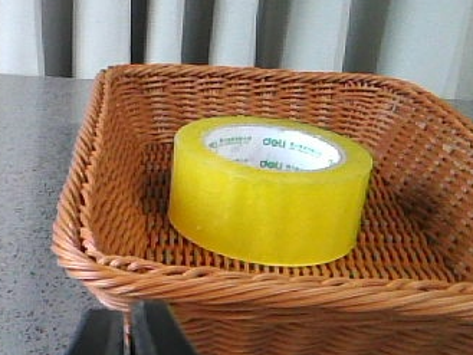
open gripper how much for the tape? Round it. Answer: 4 inches.
